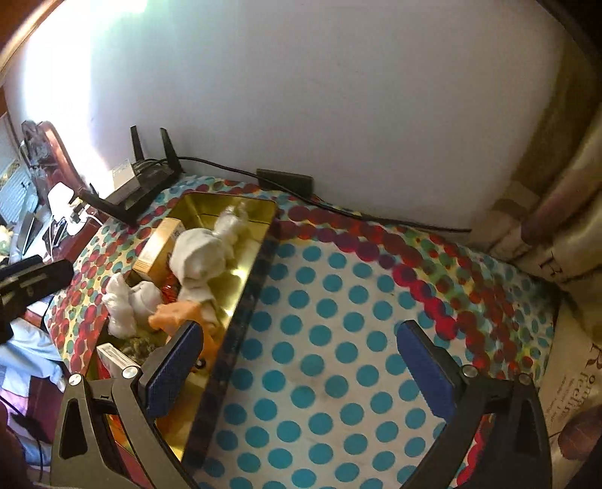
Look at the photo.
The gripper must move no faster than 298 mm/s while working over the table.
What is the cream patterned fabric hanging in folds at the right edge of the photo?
It looks like a curtain.

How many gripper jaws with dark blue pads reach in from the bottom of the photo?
There are two.

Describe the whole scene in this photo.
A table with a colourful dotted cover stands against a pale wall, with a gold-coloured tray of assorted items on its left side. A black device with a cable sits near the wall, and patterned fabric hangs at the right. Parts of a dark gripper reach in from the bottom of the view.

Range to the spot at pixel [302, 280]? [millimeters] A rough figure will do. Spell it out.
two hundred eighty-five millimetres

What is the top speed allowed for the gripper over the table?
The top speed allowed is 298 mm/s.

